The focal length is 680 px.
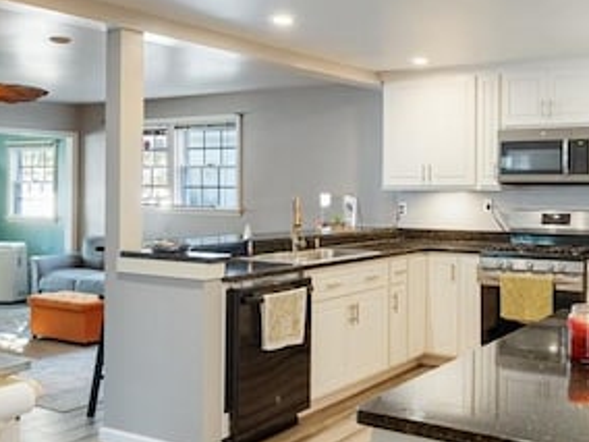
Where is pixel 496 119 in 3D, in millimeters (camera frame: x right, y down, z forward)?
(1582, -794, 5115)

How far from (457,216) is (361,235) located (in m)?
0.89

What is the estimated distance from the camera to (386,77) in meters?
5.75

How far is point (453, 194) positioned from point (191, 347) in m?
2.93

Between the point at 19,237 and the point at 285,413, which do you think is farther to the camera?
the point at 19,237

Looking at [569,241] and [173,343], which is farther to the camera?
[569,241]

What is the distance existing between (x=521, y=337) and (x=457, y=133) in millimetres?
3482

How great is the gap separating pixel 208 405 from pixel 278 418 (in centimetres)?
56

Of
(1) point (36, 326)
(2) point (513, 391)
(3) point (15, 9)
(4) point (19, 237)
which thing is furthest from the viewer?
(4) point (19, 237)

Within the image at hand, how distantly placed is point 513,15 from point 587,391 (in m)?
2.75

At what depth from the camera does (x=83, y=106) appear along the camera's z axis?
28.9 feet

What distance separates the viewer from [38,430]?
14.3ft

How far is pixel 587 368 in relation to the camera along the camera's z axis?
67.8 inches

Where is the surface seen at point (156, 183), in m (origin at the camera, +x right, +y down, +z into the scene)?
(-1.49, -0.43, 8.11)

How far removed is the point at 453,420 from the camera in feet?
4.57

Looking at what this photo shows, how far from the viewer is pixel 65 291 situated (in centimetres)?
736

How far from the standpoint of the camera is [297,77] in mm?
6044

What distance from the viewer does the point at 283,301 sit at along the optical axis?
3.92m

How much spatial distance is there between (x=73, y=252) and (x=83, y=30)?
493cm

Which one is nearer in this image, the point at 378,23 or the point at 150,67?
the point at 378,23

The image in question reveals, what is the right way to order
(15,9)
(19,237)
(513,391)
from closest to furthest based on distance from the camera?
(513,391)
(15,9)
(19,237)

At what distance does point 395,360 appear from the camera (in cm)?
507

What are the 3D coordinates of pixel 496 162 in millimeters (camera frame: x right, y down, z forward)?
(1578, -451, 5115)
